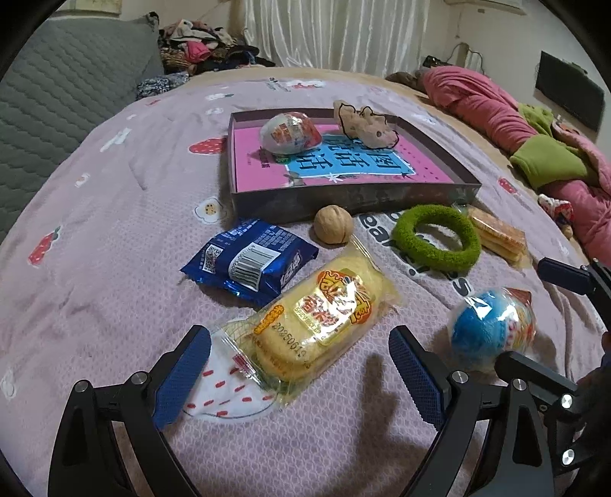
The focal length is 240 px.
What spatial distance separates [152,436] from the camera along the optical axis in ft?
0.135

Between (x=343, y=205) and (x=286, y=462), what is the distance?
0.199m

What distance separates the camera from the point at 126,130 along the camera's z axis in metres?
0.335

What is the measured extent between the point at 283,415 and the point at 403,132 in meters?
0.450

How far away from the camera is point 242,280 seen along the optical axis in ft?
0.450

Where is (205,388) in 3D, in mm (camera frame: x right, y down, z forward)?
(-51, 67, 104)

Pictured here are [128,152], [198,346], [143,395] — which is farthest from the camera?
[128,152]

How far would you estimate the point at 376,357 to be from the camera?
0.124 meters

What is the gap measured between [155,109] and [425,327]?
2.218ft

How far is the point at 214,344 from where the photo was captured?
12.1 centimetres

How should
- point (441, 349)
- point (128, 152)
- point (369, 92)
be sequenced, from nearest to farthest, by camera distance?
point (441, 349) < point (128, 152) < point (369, 92)

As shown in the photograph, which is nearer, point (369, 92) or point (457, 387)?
point (457, 387)

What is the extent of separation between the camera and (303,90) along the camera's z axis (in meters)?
0.510

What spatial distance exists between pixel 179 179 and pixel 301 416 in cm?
25.4

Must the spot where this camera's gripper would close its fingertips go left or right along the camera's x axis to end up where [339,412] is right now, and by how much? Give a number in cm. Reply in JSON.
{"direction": "right", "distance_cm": 2.0}

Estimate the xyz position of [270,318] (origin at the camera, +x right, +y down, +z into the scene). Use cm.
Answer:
(-1.5, 2.7, 11.1)

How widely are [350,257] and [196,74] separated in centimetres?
172.5

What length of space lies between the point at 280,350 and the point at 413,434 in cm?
8.8

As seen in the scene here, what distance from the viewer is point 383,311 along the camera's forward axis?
5.68 inches

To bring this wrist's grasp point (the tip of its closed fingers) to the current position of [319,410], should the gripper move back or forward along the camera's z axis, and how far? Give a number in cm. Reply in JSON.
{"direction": "back", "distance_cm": 2.7}

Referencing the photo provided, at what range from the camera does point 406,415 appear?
99 mm

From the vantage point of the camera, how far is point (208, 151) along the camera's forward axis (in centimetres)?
27.5

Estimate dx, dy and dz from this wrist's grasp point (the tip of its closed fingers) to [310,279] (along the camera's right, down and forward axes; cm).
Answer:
(0.5, -2.5, -0.3)

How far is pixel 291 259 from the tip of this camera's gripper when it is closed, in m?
0.043

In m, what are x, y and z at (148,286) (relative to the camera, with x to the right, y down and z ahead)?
(-0.108, 0.017, 0.141)

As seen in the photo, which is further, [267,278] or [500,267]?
[500,267]

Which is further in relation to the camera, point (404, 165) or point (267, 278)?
point (404, 165)
